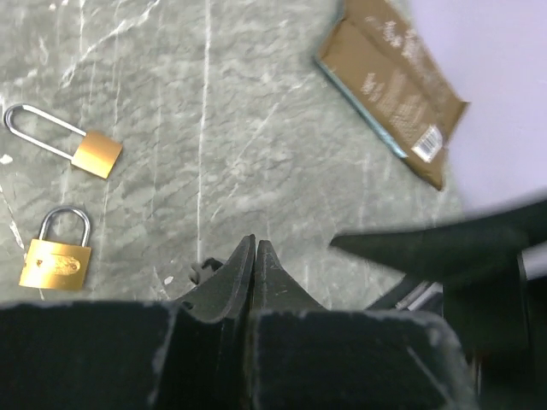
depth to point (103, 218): 0.255 m
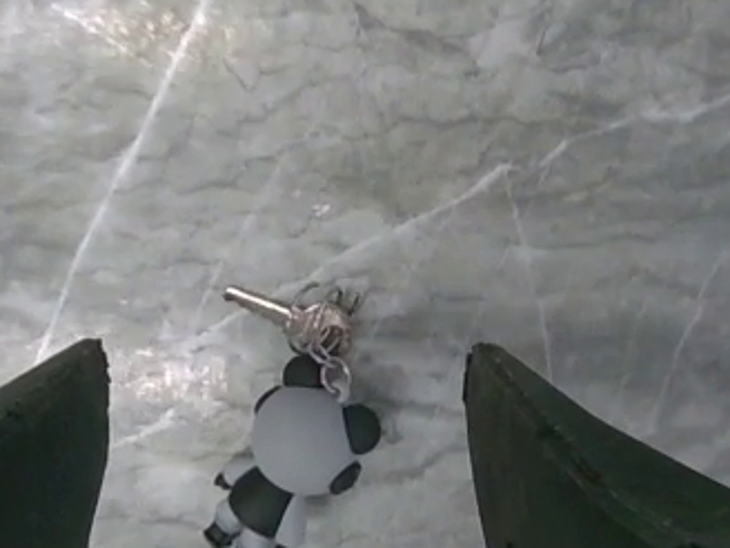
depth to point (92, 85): 0.215 m
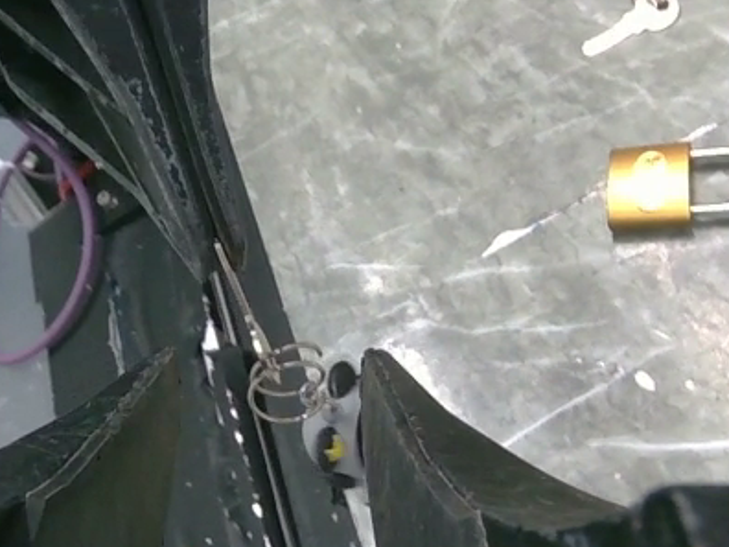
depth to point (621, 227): 0.313 m
